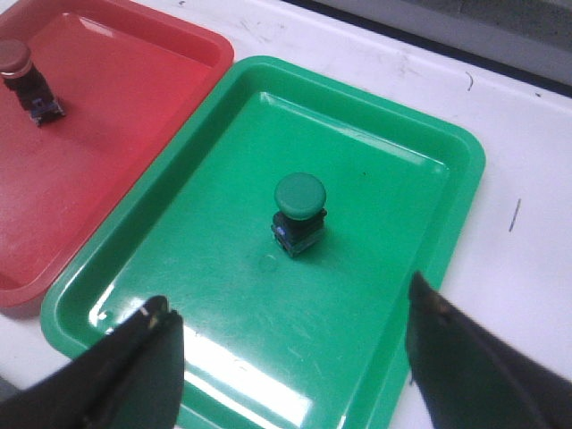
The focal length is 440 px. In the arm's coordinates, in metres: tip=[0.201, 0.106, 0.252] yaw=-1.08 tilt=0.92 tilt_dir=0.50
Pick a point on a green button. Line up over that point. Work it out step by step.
Green button: pixel (298, 194)
Where the gripper would land: (299, 423)
Error right in the picture ≈ 0.004 m
Error up in the picture ≈ 0.139 m
Picture right, in the arm's axes = (cos(yaw), sin(yaw)) = (cos(-1.08), sin(-1.08)) = (0.471, -0.882)
Picture up, in the arm's axes = (-sin(yaw), cos(yaw)) = (0.882, 0.471)
Move = error right * picture right + error up * picture up = 0.004 * (0.471, -0.882) + 0.139 * (0.882, 0.471) = (0.124, 0.062) m
New position = tip + move = (0.201, 0.106) + (0.124, 0.062) = (0.325, 0.168) m
Distance to move = sqrt(0.124^2 + 0.062^2) = 0.139 m
Already lined up (within 0.02 m)? 0.139 >= 0.02, so no
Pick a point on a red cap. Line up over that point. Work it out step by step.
Red cap: pixel (14, 51)
Where the gripper would land: (299, 423)
Error right in the picture ≈ -0.236 m
Error up in the picture ≈ 0.282 m
Picture right, in the arm's axes = (cos(yaw), sin(yaw)) = (cos(-1.08), sin(-1.08)) = (0.471, -0.882)
Picture up, in the arm's axes = (-sin(yaw), cos(yaw)) = (0.882, 0.471)
Move = error right * picture right + error up * picture up = -0.236 * (0.471, -0.882) + 0.282 * (0.882, 0.471) = (0.138, 0.341) m
New position = tip + move = (0.201, 0.106) + (0.138, 0.341) = (0.339, 0.447) m
Distance to move = sqrt(0.138^2 + 0.341^2) = 0.368 m
Already lined up (within 0.02 m)? 0.368 >= 0.02, so no
